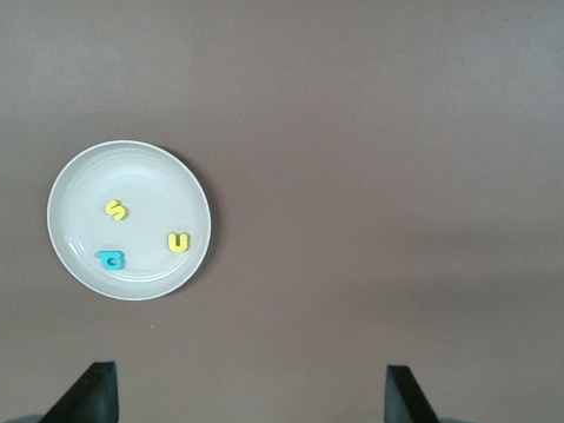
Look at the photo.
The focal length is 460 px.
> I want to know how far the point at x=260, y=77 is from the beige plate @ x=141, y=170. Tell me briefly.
About 18.3cm apart.
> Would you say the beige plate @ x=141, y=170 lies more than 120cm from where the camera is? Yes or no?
no
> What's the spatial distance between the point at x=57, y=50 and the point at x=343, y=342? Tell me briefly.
Roughly 51.0cm in a straight line.
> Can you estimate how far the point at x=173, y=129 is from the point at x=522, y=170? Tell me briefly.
My estimate is 43.6cm.
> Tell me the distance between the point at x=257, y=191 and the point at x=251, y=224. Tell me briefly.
About 4.3cm apart.
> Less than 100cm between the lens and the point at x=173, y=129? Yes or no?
yes
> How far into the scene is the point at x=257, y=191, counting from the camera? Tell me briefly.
That's 57.0cm.
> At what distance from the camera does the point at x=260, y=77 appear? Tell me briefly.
Looks like 54.4cm.
